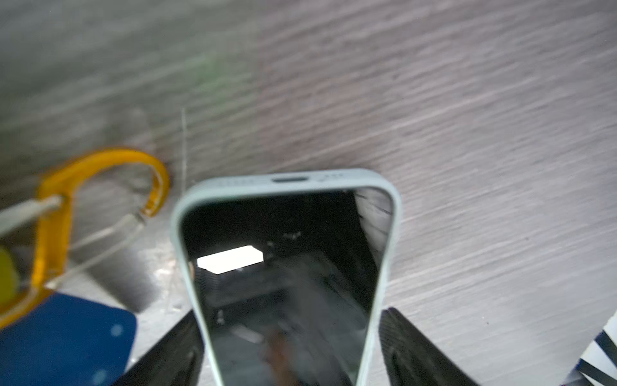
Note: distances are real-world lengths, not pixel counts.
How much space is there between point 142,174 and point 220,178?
0.075 feet

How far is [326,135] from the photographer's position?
0.221 feet

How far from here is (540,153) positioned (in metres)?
0.085

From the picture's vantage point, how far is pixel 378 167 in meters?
0.075

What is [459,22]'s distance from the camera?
59 mm

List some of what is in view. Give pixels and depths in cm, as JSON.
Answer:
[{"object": "yellow carabiner", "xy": [100, 167], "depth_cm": 6.0}, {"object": "pale blue-green case", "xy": [222, 187], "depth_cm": 6.5}]

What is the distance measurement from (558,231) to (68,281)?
21.2 cm

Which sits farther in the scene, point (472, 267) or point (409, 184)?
point (472, 267)

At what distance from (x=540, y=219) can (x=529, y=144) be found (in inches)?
1.71

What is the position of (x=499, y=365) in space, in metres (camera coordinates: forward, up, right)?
(0.167, -0.124, 0.153)

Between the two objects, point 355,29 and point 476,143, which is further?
point 476,143

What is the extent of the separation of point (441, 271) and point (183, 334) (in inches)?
4.52

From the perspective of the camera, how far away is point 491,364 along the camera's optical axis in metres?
0.164

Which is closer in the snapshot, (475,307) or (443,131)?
(443,131)

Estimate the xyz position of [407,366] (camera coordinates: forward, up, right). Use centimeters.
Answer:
(8.0, -6.0, 3.9)

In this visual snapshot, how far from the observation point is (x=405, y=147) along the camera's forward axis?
0.073 metres

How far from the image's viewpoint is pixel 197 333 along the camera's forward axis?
0.085 metres

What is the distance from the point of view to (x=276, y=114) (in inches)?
2.46
